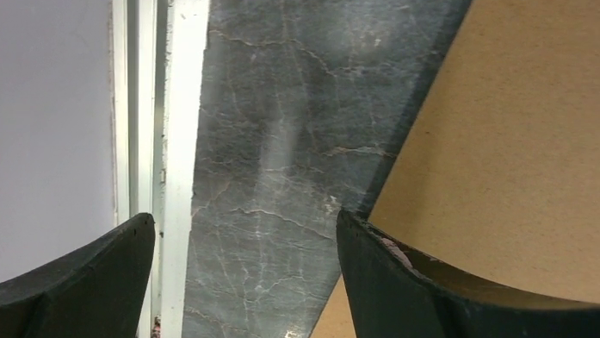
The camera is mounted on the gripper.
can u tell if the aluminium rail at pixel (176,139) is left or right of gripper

left

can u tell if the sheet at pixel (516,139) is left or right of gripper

right

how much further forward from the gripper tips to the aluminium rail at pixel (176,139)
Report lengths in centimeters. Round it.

5

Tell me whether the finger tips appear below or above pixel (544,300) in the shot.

above

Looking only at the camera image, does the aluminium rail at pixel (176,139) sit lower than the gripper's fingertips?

no

